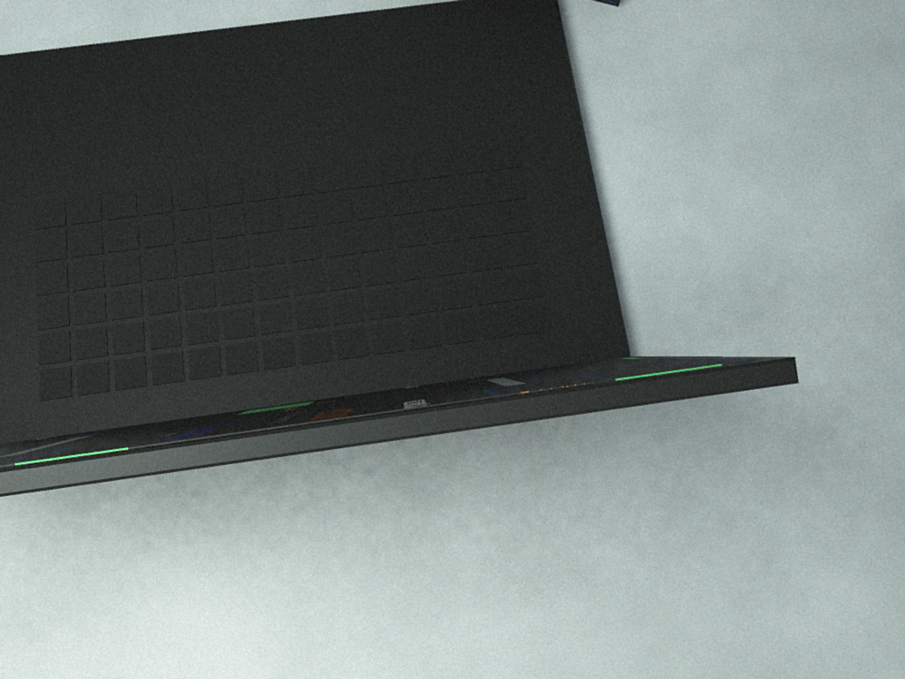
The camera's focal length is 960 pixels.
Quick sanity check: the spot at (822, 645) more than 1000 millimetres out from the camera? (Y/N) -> N.
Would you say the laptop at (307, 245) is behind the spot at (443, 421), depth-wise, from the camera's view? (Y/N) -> Y.
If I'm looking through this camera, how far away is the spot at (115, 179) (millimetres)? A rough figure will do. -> Its depth is about 521 millimetres.
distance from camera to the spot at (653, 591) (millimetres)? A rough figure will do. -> The spot at (653, 591) sits about 474 millimetres away.
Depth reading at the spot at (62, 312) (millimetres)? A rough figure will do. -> Maybe 498 millimetres.
